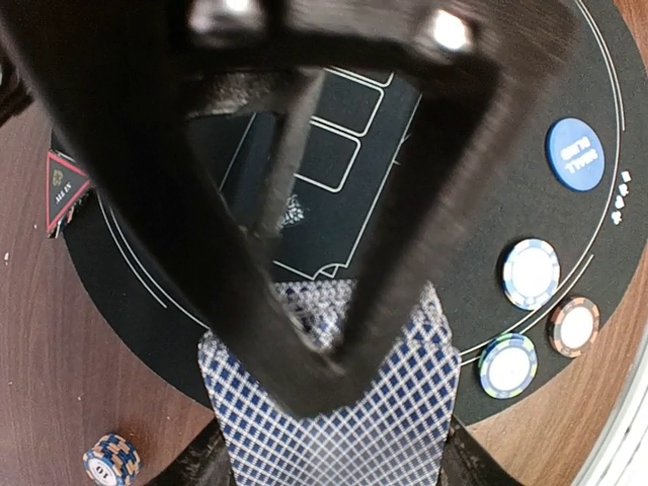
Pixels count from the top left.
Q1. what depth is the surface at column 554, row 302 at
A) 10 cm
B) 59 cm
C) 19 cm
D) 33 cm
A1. C)

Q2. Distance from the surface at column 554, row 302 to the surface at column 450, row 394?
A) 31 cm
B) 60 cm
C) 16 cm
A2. C)

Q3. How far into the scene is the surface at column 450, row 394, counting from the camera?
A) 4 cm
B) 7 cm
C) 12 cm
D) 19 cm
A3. B)

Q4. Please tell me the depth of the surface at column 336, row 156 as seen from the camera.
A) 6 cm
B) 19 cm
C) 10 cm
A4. B)

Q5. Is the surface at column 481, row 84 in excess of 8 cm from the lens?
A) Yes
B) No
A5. B)

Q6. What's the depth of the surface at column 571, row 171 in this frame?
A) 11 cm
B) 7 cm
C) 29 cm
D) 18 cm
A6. D)

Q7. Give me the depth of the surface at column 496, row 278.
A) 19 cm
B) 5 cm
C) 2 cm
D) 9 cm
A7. A)

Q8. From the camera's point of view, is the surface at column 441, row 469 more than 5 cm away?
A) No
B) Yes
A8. B)

